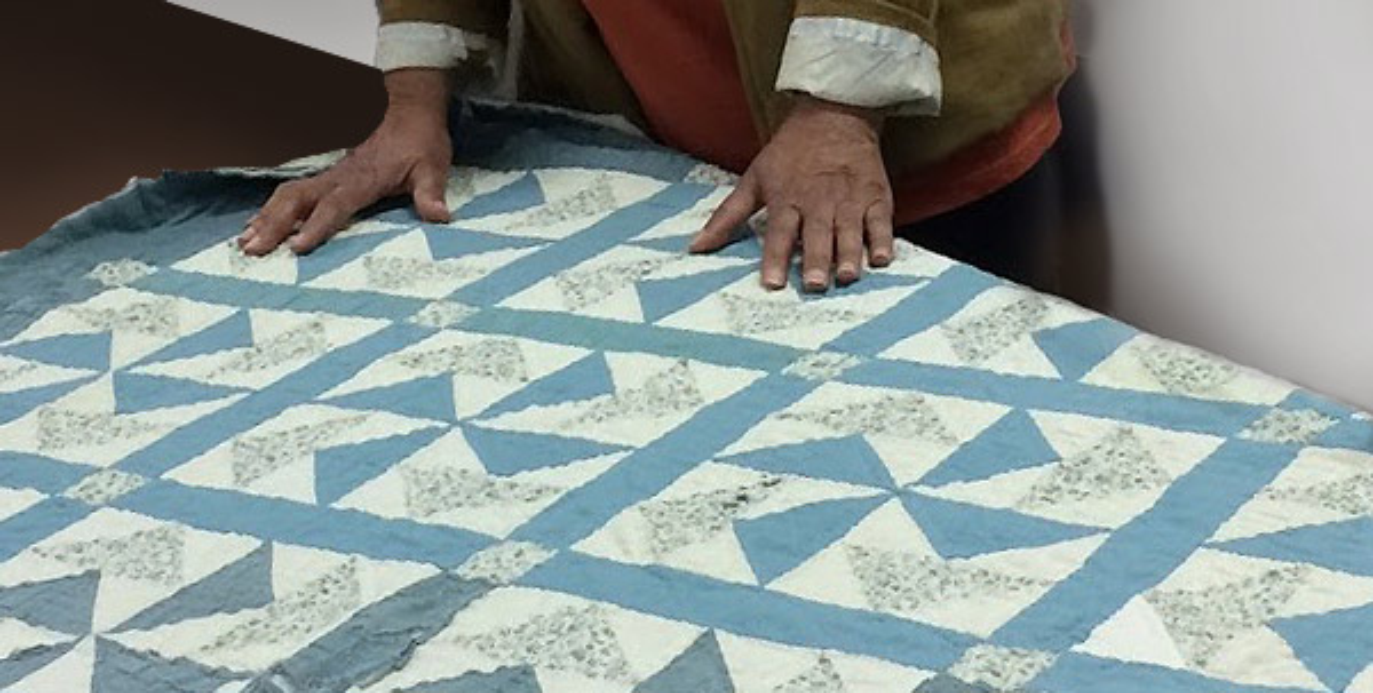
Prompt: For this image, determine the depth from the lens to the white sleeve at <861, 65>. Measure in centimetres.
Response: approximately 267.9 cm

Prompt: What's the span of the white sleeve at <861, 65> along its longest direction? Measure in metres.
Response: approximately 0.140 m

